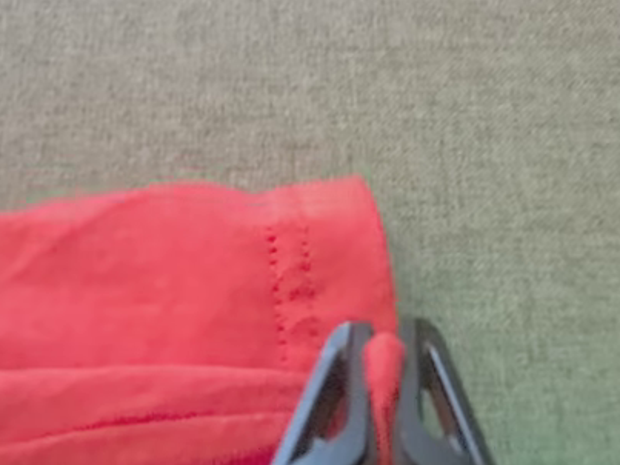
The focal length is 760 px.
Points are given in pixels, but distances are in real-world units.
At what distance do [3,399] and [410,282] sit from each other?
68 mm

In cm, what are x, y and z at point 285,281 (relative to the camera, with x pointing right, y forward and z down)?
(-0.4, 12.1, 0.8)

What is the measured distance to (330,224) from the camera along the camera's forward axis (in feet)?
0.406

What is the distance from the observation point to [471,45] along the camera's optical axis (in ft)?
0.518

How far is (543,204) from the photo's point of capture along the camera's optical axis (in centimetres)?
14.0

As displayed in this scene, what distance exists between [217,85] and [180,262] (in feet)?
0.163

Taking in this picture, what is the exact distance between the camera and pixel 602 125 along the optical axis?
5.75 inches

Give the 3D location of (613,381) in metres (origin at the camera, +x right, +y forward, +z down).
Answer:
(0.052, 0.125, 0.025)

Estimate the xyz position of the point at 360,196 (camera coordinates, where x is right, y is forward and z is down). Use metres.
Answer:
(0.009, 0.128, -0.006)

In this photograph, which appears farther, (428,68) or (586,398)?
(428,68)

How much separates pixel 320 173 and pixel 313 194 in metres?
0.020

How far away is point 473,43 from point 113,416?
102mm

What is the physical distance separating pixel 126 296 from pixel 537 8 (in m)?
0.103

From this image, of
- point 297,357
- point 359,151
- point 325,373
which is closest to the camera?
point 325,373

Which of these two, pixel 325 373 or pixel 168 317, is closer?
pixel 325 373

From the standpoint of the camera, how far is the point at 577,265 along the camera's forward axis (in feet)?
0.439

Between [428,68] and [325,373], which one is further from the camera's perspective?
[428,68]

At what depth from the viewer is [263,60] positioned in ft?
0.532

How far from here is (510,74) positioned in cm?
15.4

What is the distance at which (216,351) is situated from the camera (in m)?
0.119

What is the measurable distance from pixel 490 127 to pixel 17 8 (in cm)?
10.8

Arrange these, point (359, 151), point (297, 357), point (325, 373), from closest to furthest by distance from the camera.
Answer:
1. point (325, 373)
2. point (297, 357)
3. point (359, 151)

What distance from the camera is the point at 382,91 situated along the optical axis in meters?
0.155
